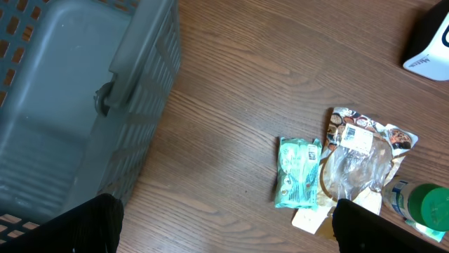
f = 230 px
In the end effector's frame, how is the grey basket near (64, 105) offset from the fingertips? left: 10.5in, then down: 2.4in, then forward: 11.0in
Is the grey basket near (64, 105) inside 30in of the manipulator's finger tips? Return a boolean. true
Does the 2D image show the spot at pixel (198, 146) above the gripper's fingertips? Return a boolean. true
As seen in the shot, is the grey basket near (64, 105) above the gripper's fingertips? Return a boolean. true
